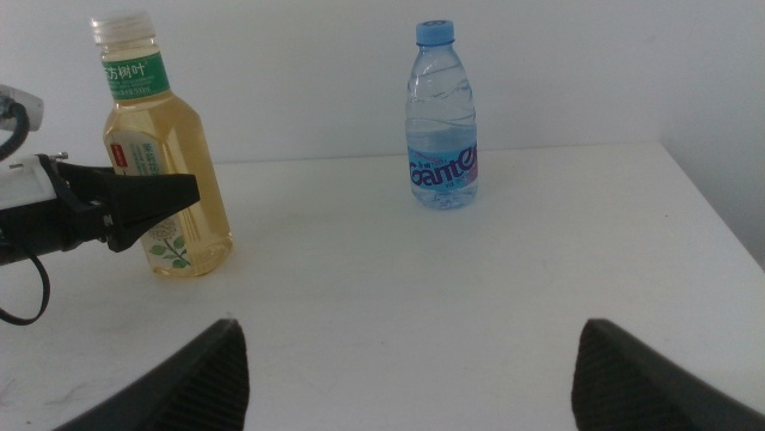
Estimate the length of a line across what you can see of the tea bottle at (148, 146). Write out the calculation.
Real size ≈ 7.0 cm
Edge pixels: (110, 160), (202, 127)
Size in pixels = √((202 - 110)² + (160 - 127)²) = 98 px
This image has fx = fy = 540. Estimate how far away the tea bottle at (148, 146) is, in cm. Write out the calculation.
Distance from the camera = focal length · real size / size in pixels = 540 · 7.0 / 98 = 38.6 cm
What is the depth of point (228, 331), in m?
0.11
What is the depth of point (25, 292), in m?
0.45
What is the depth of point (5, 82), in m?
0.66
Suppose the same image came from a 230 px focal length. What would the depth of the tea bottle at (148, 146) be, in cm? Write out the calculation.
Distance from the camera = focal length · real size / size in pixels = 230 · 7.0 / 98 = 16.4 cm
